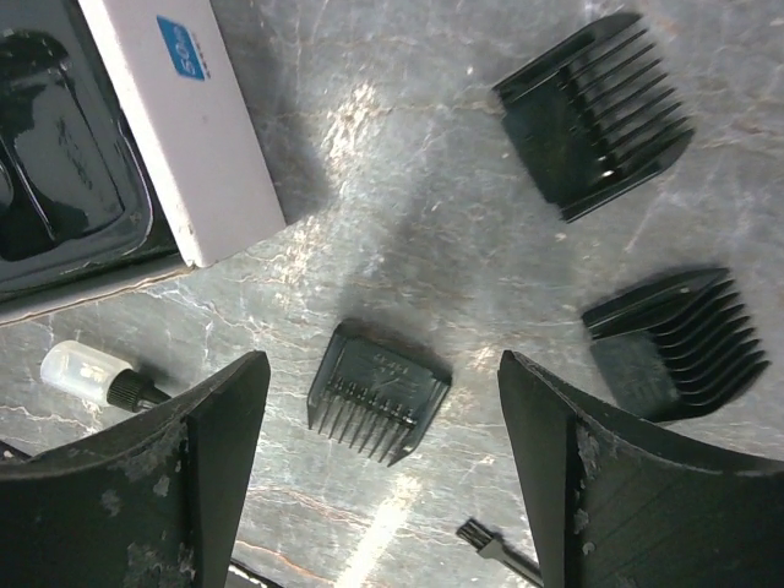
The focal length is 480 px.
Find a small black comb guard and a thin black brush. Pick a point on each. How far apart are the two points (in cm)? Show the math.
Small black comb guard: pixel (380, 390), depth ≈ 18.6 cm
Thin black brush: pixel (491, 546), depth ≈ 21.0 cm
Difference across the image ≈ 8.9 cm
Depth difference = 21.0 - 18.6 = 2.4 cm
Total distance = √(difference across the image² + depth difference²) = √(8.9² + 2.4²) = 9.2 cm
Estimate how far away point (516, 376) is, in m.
0.129
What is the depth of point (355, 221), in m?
0.176
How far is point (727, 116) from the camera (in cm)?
14.5
